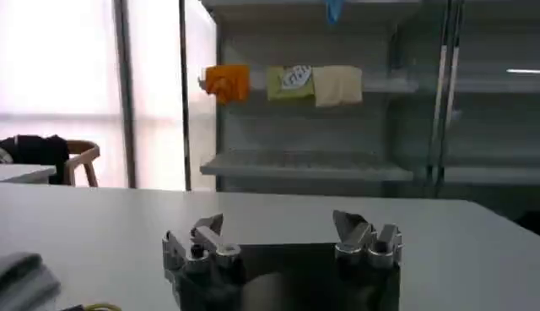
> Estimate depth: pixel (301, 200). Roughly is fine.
Approx. 61 cm
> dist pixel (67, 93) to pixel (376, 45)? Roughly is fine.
Approx. 200 cm
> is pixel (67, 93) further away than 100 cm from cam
Yes
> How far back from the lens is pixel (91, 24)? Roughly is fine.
Approx. 179 cm
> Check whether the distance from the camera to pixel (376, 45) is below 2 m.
Yes
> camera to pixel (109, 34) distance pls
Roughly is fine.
Approx. 179 cm
